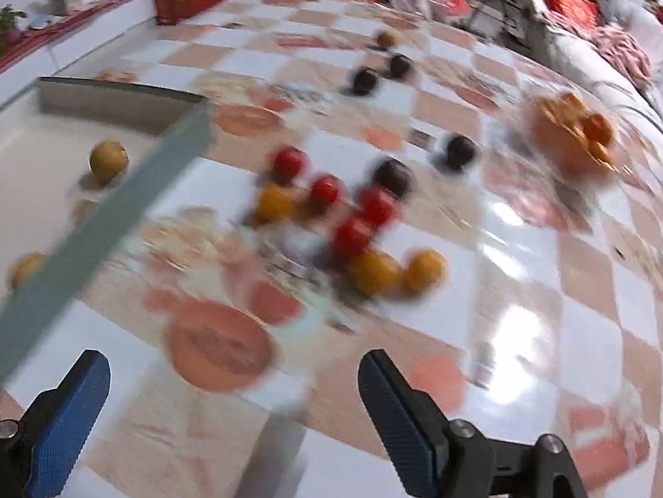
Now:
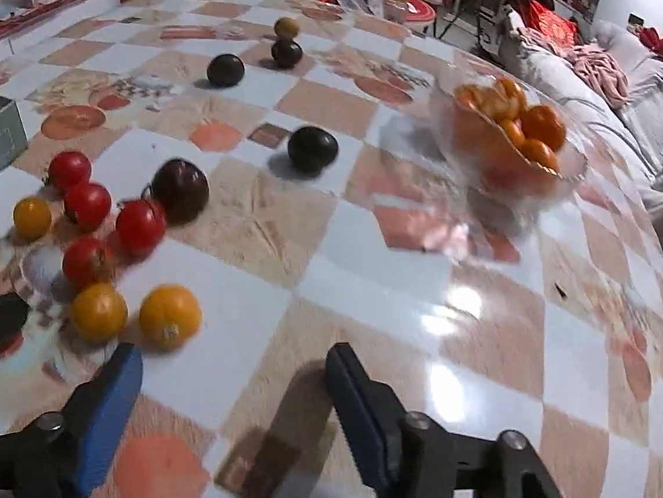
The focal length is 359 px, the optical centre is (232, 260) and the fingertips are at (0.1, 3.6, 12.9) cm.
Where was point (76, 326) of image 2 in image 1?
[361, 285]
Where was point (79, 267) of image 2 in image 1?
[352, 240]
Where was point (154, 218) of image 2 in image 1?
[392, 202]
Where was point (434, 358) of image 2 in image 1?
[562, 296]
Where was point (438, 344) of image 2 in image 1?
[561, 287]
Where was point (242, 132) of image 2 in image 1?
[400, 136]
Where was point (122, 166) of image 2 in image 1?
[326, 161]
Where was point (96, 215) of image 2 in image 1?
[333, 200]
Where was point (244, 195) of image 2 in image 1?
[424, 186]
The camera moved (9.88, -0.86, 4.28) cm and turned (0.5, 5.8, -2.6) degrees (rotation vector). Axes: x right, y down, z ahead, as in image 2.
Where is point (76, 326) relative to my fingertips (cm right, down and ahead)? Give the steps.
Same point in image 1: (361, 285)
Lens distortion: too large to triangulate
Depth by eye ≈ 11.8 cm
Right of the camera ≈ -5.6 cm
Down from the camera ≈ 2.3 cm
From the fingertips = (right, down, depth) − fingertips = (-5.6, 2.3, 11.8) − (0.1, 3.6, 12.9) = (-5.7, -1.3, -1.1) cm
Is that point where the fingertips would close? no
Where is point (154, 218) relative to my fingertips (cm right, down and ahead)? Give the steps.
Same point in image 1: (392, 202)
Lens distortion: too large to triangulate
Depth by eye ≈ 13.9 cm
Right of the camera = (x − centre x) × depth ÷ focal length = (154 − 232) × 13.9 ÷ 359 = -3.0 cm
Down from the camera = (y − centre y) × depth ÷ focal length = (218 − 260) × 13.9 ÷ 359 = -1.6 cm
From the fingertips = (right, down, depth) − fingertips = (-3.0, -1.6, 13.9) − (0.1, 3.6, 12.9) = (-3.1, -5.2, 1.0) cm
Is that point where the fingertips would close? no
